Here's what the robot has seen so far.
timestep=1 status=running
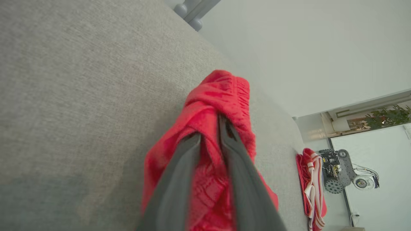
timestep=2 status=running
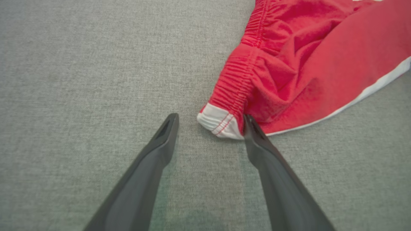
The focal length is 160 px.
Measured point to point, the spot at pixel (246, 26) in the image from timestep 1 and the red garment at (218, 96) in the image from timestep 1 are 551 mm apart.
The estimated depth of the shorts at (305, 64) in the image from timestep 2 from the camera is 108 mm.
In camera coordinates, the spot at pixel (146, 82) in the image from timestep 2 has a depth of 120 mm.
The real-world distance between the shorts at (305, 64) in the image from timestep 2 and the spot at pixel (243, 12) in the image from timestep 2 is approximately 114 mm.
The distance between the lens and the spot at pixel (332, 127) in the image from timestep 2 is 124 mm.
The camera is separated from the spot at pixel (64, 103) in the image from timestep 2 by 105 mm.
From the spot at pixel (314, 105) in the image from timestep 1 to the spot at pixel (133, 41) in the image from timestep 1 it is 1133 mm.
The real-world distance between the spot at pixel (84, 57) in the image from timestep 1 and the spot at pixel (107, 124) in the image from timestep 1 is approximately 58 mm.
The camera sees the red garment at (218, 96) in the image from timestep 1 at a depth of 105 mm.
